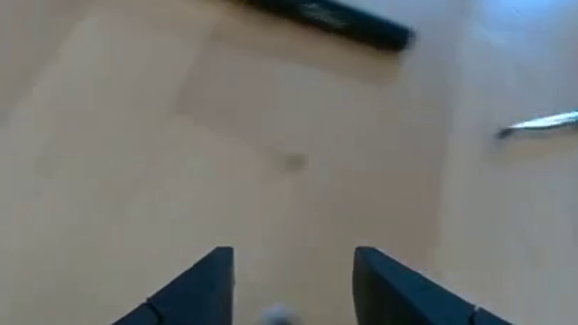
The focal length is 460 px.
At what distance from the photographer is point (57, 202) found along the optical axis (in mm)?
140

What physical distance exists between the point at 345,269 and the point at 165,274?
0.188ft

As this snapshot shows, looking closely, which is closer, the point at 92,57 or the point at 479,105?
the point at 92,57

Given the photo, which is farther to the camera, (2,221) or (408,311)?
(2,221)

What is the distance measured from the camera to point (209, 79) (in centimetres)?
18.5

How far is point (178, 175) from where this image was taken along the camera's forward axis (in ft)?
0.513

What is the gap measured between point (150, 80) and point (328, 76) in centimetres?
7.4

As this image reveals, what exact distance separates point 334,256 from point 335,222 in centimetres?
1.3

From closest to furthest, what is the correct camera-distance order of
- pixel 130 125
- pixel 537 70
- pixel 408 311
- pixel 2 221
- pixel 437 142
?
pixel 408 311, pixel 2 221, pixel 130 125, pixel 437 142, pixel 537 70

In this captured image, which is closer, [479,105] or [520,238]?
[520,238]

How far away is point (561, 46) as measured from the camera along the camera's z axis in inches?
9.80

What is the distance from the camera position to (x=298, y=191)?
0.164 meters

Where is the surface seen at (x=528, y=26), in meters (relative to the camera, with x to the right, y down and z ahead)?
(0.122, -0.069, 0.253)

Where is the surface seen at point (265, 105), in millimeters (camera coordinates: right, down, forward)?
(-10, -22, 183)

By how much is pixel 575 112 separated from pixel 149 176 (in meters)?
0.189

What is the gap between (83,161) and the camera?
0.151 m

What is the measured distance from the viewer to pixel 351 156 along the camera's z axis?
0.178 m

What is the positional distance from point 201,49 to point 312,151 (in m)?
0.065

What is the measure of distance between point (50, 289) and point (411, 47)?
0.182 m

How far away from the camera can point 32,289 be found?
0.124 metres

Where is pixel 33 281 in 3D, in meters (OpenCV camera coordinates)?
(-0.074, 0.034, 0.125)

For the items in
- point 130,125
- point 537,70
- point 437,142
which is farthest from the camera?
point 537,70

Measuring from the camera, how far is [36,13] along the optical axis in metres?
0.186
